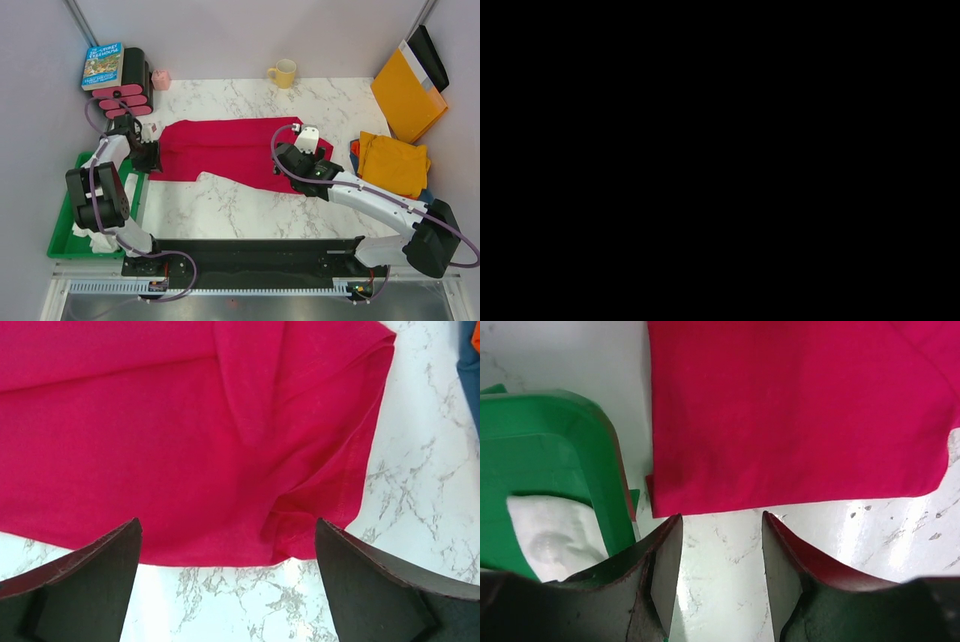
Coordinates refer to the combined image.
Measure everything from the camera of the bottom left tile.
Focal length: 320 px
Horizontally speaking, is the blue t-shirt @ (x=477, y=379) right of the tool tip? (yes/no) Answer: Yes
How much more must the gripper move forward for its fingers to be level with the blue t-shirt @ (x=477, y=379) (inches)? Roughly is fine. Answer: About 7 in
